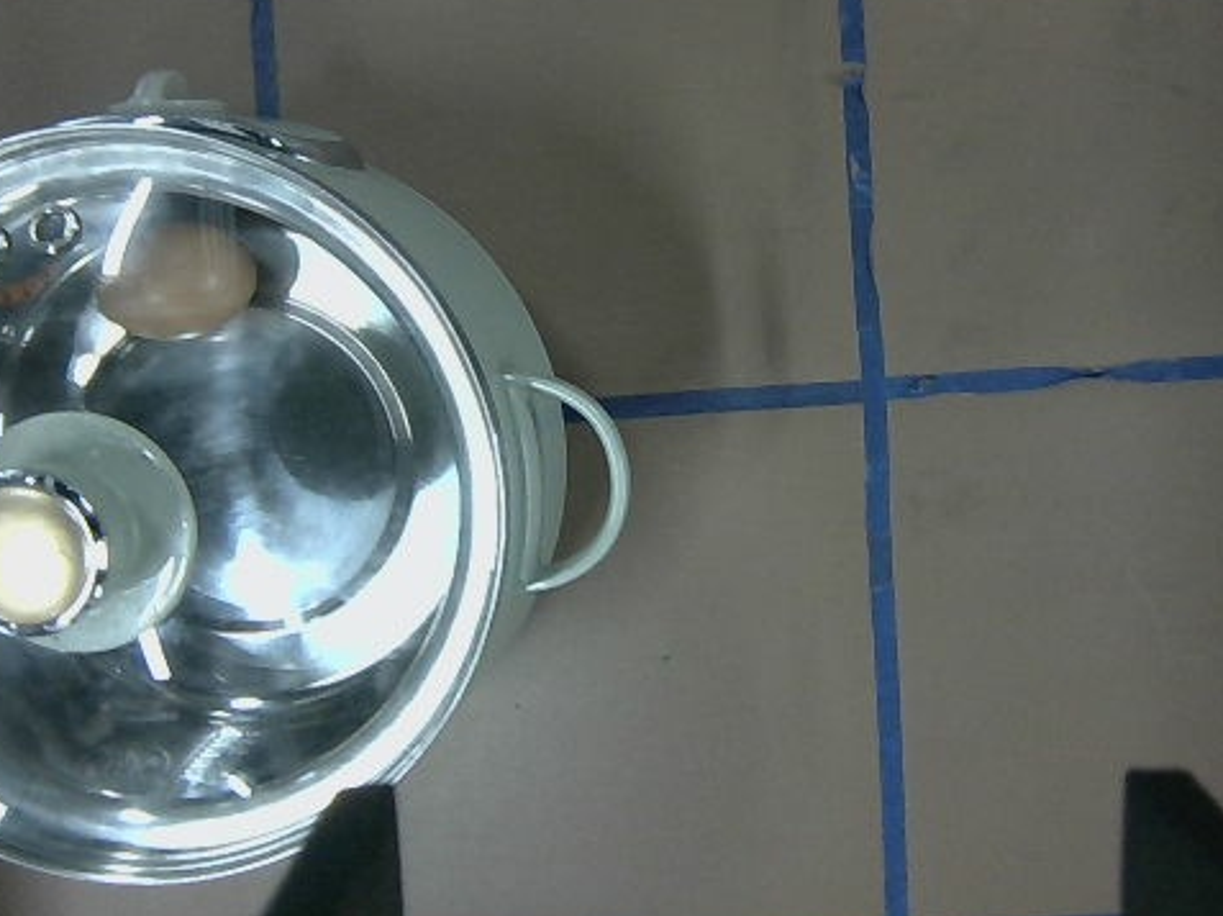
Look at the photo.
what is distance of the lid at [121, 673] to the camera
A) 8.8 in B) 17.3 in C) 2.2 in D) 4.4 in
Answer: B
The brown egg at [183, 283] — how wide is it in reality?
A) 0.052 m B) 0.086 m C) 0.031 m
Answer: A
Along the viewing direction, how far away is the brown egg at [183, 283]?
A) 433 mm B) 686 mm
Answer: A
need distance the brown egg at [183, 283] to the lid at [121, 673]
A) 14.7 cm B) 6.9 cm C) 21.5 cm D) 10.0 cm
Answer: A
